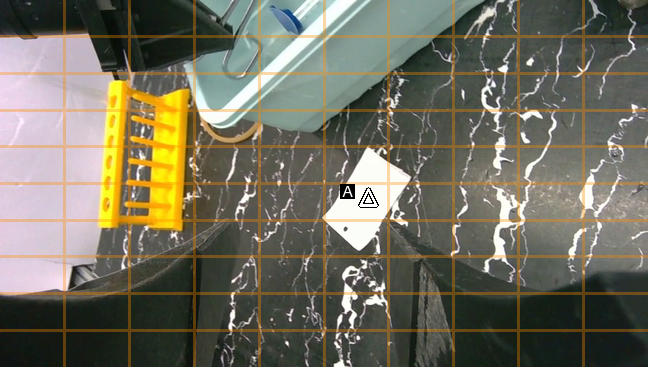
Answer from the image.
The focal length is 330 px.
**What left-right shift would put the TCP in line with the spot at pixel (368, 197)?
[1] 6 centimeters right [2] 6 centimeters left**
[1]

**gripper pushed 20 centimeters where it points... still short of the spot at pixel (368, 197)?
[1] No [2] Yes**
[1]

